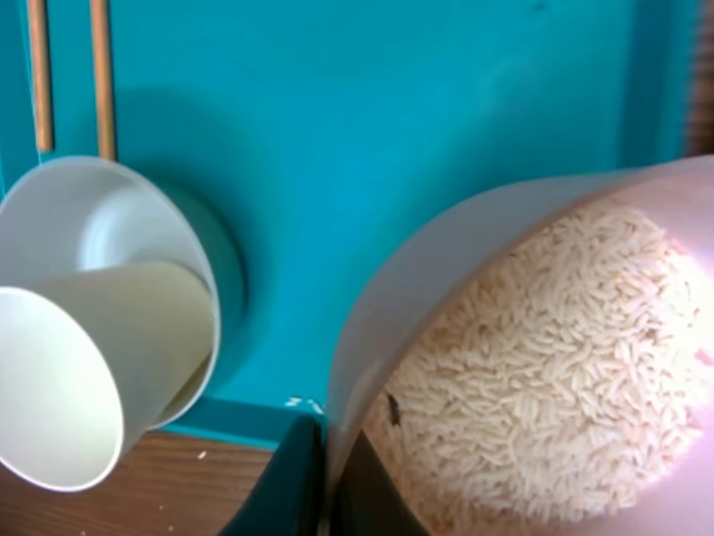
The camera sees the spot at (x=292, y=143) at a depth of 21.1cm.
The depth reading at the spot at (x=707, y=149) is 18.0cm.
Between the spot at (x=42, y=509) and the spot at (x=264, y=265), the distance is 24.0cm.
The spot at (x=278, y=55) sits 20.4cm from the camera.
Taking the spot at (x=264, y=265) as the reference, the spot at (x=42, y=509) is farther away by 7.5cm.
